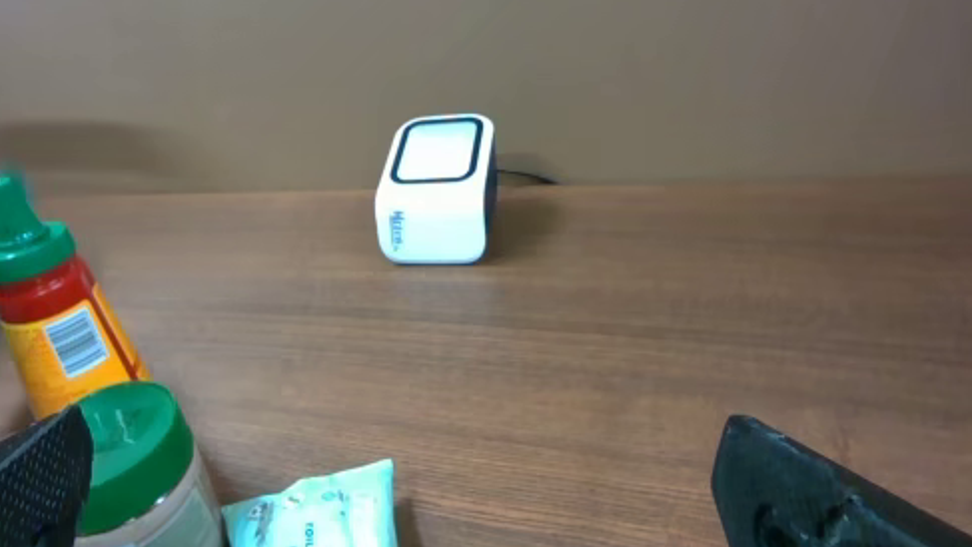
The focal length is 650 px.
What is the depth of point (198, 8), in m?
0.675
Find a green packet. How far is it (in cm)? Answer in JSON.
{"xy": [322, 526], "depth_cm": 27.2}
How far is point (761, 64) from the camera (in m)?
0.537
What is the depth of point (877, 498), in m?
0.068
